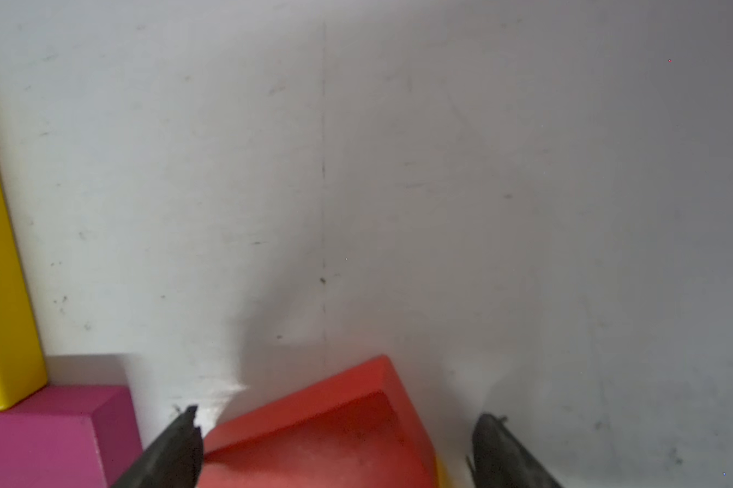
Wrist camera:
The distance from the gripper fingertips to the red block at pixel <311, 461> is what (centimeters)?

1.0

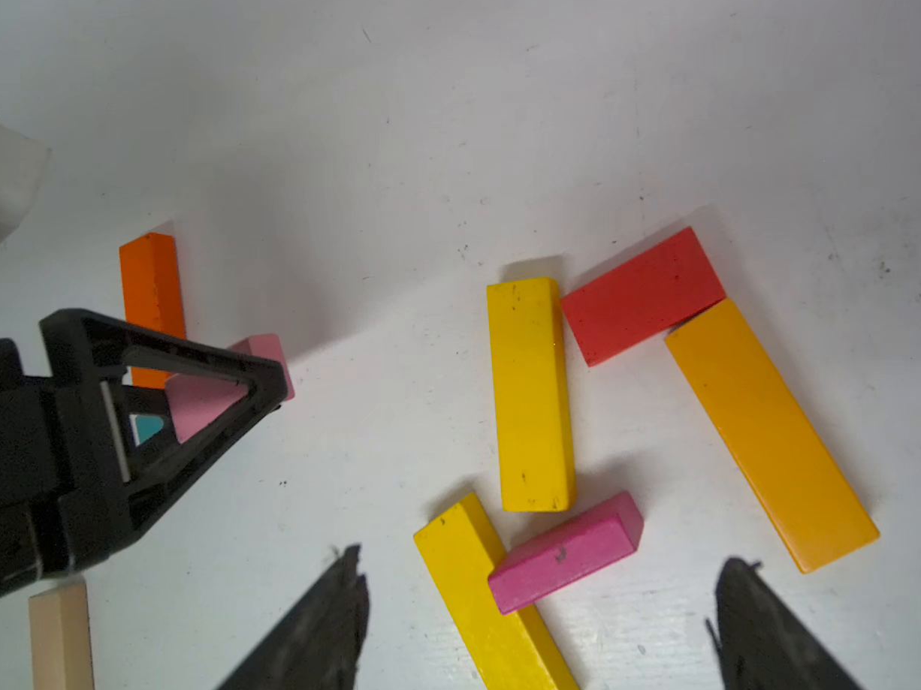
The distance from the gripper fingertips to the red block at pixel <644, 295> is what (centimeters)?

12.7

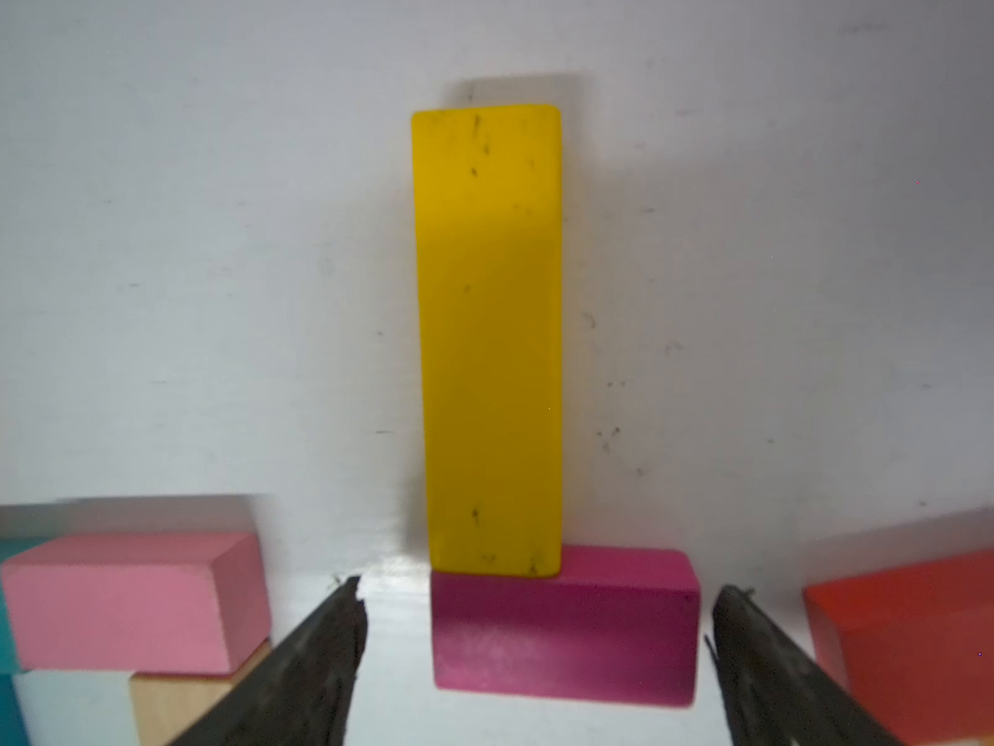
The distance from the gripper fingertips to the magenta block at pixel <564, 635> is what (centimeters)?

0.7

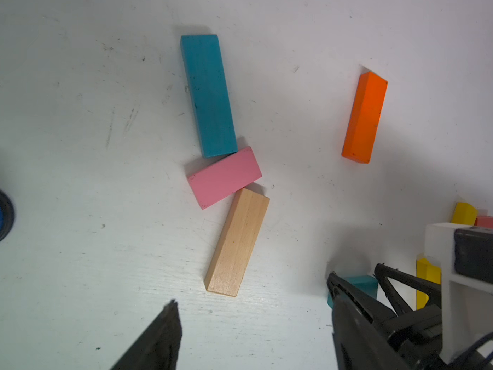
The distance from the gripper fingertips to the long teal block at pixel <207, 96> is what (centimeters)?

15.3

